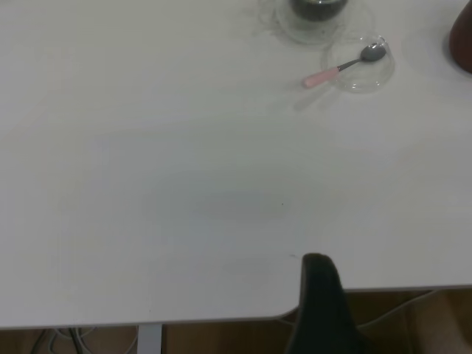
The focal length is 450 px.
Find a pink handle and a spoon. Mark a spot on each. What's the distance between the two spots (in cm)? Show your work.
Pink handle: at (320, 77), depth: about 56.1 cm
Spoon: at (374, 51), depth: about 57.2 cm
Difference in the image plane: about 7.7 cm
Depth difference = 57.2 - 56.1 = 1.1 cm
Straight-line distance = sqrt(difference in the image plane^2 + depth difference^2) = sqrt(7.7^2 + 1.1^2) = 7.8 cm
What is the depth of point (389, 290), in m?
0.463
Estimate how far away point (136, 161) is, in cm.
52.0
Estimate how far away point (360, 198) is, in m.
0.499
